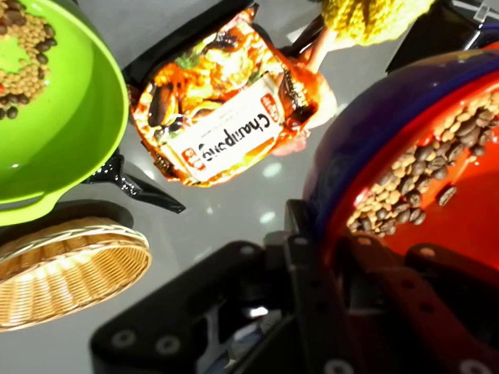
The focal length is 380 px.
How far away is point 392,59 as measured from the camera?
514mm

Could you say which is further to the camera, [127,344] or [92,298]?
[92,298]

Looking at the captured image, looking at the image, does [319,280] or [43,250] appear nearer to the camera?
[319,280]

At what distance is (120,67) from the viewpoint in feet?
1.156

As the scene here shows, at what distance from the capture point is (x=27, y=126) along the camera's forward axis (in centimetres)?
32.5

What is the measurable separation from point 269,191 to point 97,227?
293mm

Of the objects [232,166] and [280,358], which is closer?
[280,358]

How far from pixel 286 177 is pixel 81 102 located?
1.225 ft

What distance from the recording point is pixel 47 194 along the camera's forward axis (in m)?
0.312

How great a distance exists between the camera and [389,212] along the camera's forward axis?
0.211 m

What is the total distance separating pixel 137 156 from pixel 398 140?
374mm

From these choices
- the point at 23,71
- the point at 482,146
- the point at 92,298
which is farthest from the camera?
the point at 92,298

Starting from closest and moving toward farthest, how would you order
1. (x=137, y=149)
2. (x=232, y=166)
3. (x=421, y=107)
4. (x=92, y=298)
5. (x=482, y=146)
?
(x=421, y=107), (x=482, y=146), (x=232, y=166), (x=137, y=149), (x=92, y=298)

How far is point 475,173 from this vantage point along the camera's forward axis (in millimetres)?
210

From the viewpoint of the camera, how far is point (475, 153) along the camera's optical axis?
7.86 inches

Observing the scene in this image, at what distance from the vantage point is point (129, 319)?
0.089m

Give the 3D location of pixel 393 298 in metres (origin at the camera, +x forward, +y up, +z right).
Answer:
(0.094, -0.027, 0.035)

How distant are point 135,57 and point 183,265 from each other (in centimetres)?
45.9

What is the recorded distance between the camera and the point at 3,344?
65.1 centimetres

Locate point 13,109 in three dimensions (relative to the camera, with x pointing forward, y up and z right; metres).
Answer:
(0.316, 0.065, -0.198)

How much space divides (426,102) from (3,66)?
0.313 meters

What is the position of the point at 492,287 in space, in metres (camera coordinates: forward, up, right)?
(0.105, -0.027, 0.066)
